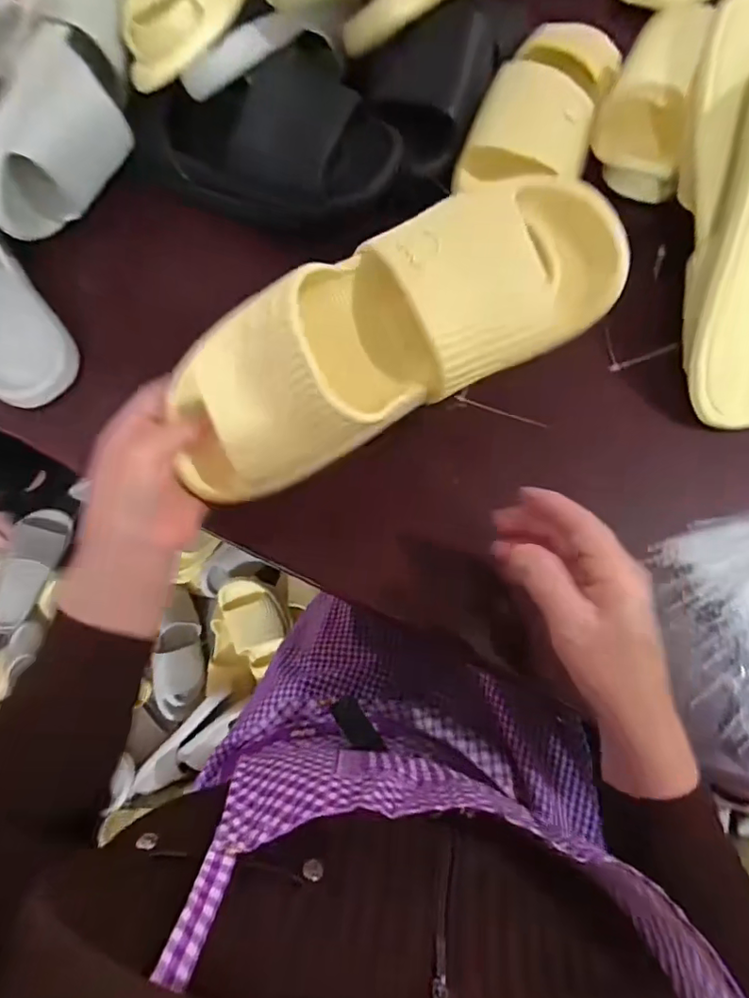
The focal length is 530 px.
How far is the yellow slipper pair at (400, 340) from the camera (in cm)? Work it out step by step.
Endpoints: (175, 462), (622, 226)
Real span ≈ 29.5 cm
Span in the image = sqrt((622 - 175)^2 + (462 - 226)^2) = 505 px
Distance = focal length * real span / span in the image = 530 * 29.5 / 505 = 31.0 cm
